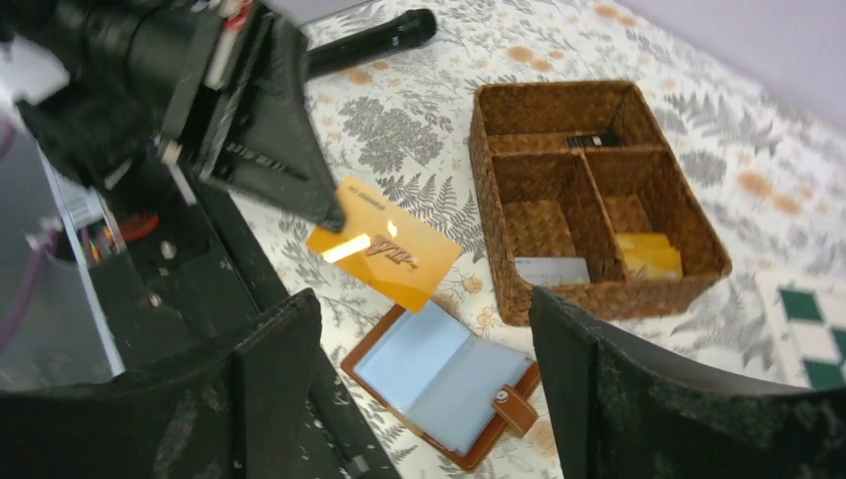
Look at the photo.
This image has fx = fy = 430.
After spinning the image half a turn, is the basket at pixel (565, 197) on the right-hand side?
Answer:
no
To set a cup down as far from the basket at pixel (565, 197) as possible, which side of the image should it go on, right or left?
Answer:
left
